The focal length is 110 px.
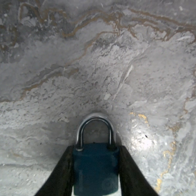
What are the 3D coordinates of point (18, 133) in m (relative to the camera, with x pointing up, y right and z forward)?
(-0.029, -0.070, 0.098)

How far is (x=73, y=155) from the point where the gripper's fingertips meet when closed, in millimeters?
23

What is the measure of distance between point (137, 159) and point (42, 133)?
0.286 ft

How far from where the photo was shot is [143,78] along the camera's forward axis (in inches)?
3.45

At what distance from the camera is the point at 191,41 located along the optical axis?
0.082 meters

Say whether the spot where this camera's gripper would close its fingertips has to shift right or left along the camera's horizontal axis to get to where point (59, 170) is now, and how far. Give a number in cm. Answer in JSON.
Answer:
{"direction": "left", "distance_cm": 2.2}

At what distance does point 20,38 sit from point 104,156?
106 millimetres

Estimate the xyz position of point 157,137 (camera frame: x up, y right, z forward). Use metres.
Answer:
(-0.031, 0.051, 0.096)

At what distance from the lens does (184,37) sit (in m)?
0.082

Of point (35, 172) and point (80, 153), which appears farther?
point (35, 172)

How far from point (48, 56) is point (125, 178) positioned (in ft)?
0.322

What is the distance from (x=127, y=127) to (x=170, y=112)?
37 millimetres

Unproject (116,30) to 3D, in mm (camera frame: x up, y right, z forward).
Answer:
(48, 14, 82)

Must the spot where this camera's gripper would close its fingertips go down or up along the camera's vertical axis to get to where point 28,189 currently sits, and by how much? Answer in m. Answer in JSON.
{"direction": "down", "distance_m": 0.035}

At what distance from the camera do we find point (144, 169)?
0.102 m

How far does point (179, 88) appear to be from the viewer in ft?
0.290

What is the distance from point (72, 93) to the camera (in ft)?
0.298

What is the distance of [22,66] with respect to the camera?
88 millimetres

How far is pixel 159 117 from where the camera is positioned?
9.3 cm

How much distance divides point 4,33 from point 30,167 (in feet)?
0.362

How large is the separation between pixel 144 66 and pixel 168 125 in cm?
5.1

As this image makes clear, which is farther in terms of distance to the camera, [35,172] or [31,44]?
[35,172]

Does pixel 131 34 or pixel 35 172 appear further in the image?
pixel 35 172

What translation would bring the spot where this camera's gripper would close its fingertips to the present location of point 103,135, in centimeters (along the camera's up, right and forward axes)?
(1.6, 0.6, 0.0)

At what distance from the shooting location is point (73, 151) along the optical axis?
0.282ft
